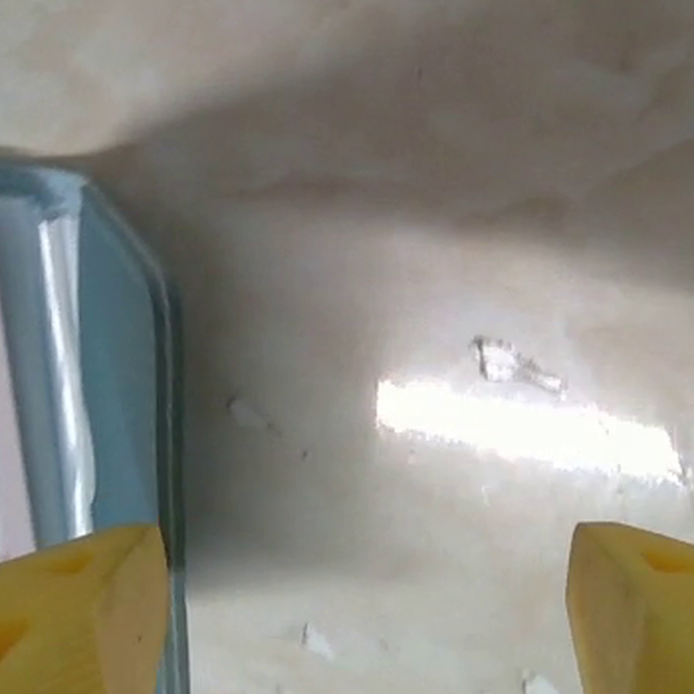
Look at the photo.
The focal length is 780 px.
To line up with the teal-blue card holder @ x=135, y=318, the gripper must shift left.
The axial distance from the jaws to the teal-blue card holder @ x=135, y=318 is 61 mm.
